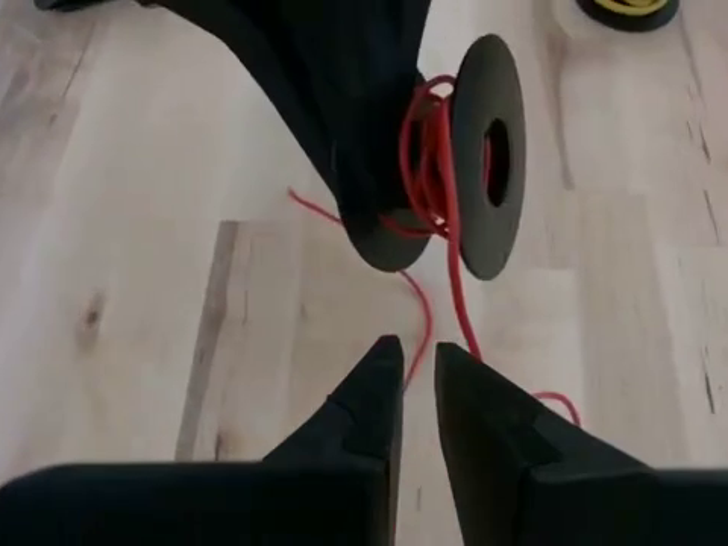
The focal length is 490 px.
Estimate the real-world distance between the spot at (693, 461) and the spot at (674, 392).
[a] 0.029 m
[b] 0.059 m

[a] 0.029 m

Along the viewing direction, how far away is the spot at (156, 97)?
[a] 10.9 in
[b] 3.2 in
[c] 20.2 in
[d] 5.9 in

[a] 10.9 in

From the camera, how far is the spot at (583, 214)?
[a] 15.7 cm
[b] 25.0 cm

[b] 25.0 cm

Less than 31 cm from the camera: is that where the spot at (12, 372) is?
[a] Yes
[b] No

[a] Yes

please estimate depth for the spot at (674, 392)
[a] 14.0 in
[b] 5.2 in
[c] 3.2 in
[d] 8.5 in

[d] 8.5 in

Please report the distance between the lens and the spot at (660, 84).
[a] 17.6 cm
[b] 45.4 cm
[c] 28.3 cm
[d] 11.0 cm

[c] 28.3 cm

